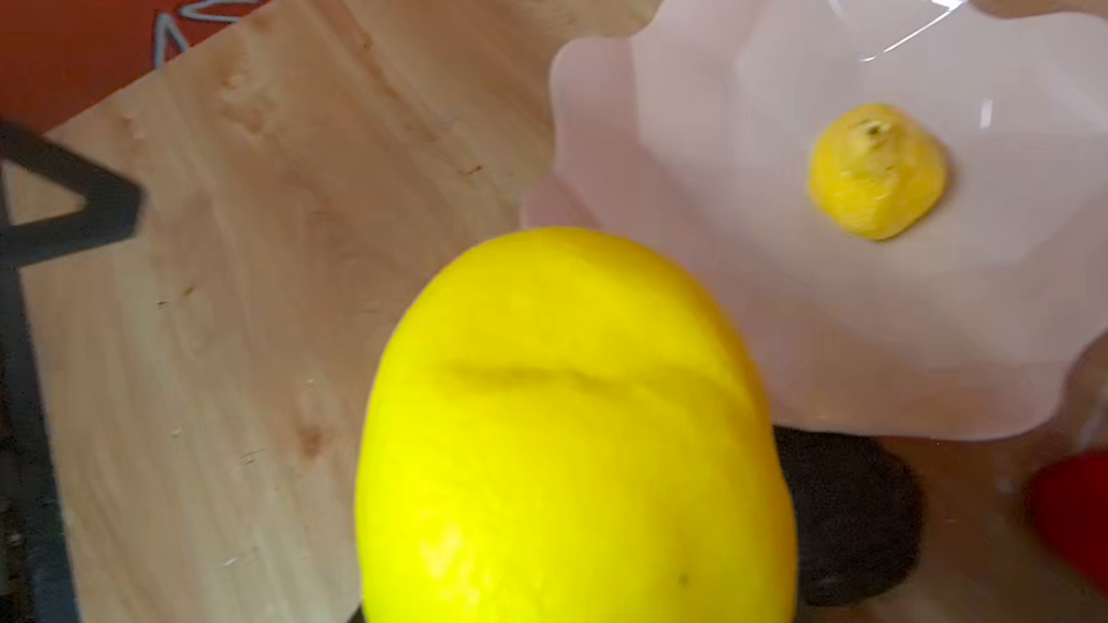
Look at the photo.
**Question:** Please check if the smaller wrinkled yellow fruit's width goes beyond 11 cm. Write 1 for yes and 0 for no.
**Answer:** 0

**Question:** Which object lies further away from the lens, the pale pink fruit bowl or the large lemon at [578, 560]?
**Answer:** The pale pink fruit bowl.

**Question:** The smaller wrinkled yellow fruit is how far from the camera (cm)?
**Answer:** 27.3 cm.

